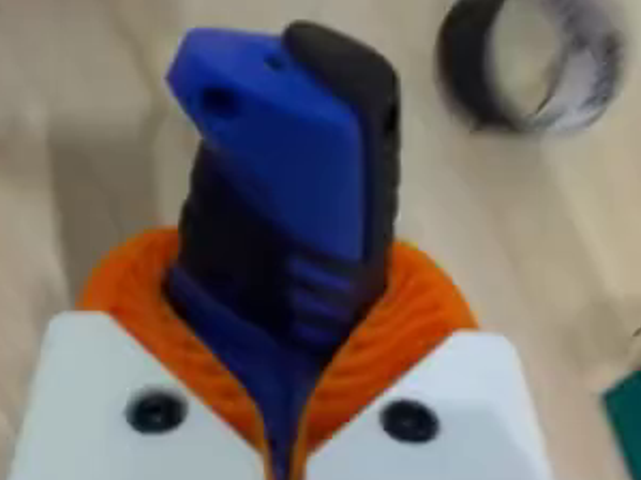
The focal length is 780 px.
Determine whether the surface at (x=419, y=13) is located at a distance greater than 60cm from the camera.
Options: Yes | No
No
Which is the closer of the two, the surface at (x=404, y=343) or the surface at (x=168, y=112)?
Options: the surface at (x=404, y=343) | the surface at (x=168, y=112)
the surface at (x=404, y=343)
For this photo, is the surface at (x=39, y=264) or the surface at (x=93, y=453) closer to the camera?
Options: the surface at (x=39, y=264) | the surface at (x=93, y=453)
the surface at (x=93, y=453)
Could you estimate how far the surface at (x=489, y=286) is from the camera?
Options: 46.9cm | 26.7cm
46.9cm
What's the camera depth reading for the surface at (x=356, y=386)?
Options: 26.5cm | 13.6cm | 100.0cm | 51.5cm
13.6cm
